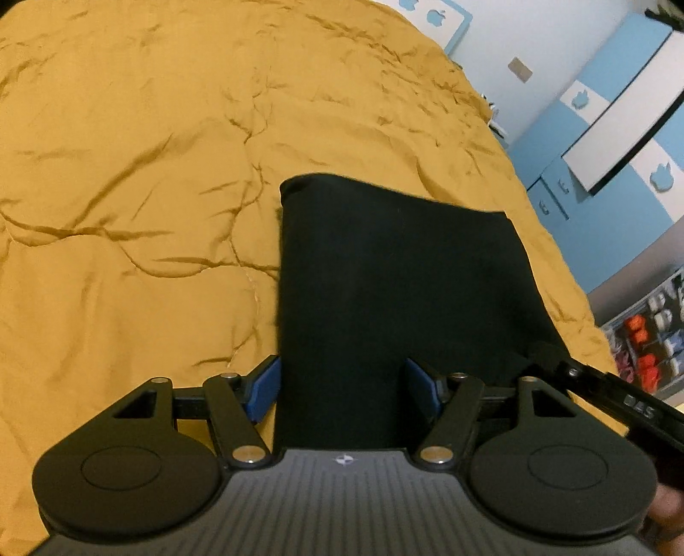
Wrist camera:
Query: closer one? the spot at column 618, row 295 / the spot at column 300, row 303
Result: the spot at column 300, row 303
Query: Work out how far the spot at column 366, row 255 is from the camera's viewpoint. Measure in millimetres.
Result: 191 mm
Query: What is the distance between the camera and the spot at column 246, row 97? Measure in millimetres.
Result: 318 mm
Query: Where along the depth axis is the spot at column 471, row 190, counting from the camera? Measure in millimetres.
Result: 441 mm
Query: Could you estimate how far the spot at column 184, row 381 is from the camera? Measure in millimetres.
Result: 137 mm
